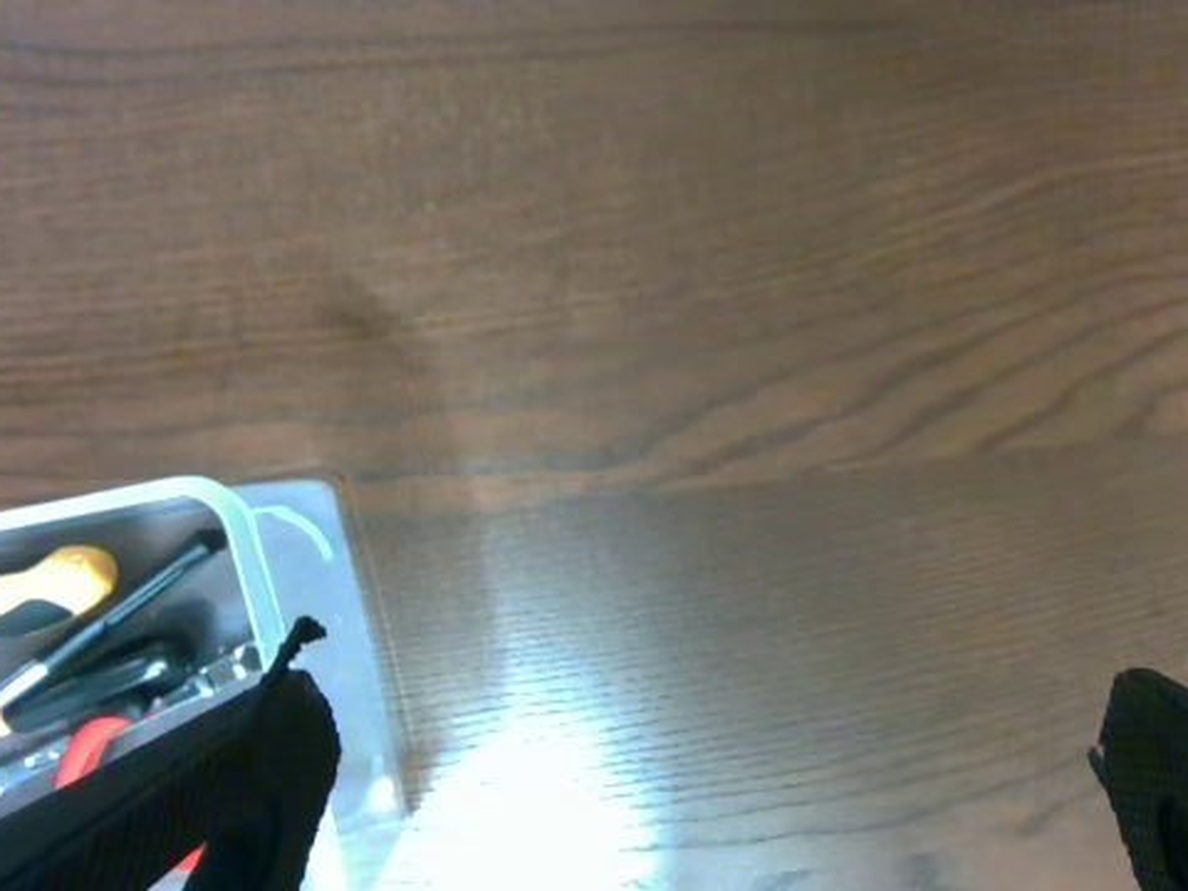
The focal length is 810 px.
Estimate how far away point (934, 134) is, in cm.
35.0
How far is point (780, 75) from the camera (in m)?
0.35
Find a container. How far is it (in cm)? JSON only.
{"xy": [280, 577], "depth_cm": 35.0}
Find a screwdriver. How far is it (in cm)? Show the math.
Pixel: (21, 602)
Edges: (6, 572), (31, 631)
Apparent size = √((31 − 6)² + (631 − 572)²) = 64 px
True size ≈ 2.6 cm
Distance = focal length × true size ÷ apparent size = 810 × 2.6 ÷ 64 = 32.9 cm
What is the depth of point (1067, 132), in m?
0.35
